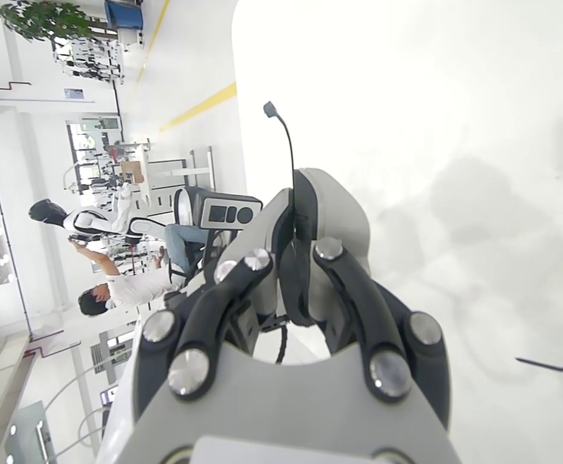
[request] checking depth order, the surface at (453, 351) or the surface at (73, 55) nearer the camera?
[reply] surface at (453, 351)
[request] nearer the camera? the surface at (76, 354) or the surface at (138, 209)
[reply] surface at (138, 209)
[request] What's the distance to the surface at (110, 224) from the camera position (feet)? No need to be exact. Leave out the unit.
[reply] 8
[request] Tell me the distance between the surface at (110, 224) and the surface at (303, 205). In feet, please. No need to be exact. Leave out the unit.
[reply] 10
[request] Which of these is closer to the viewer: the surface at (496, 220) or the surface at (303, 205)?
[reply] surface at (303, 205)
[request] how far between the surface at (76, 354) and the surface at (496, 220)
In feet, please. No need to be exact. Leave out the unit.
[reply] 24
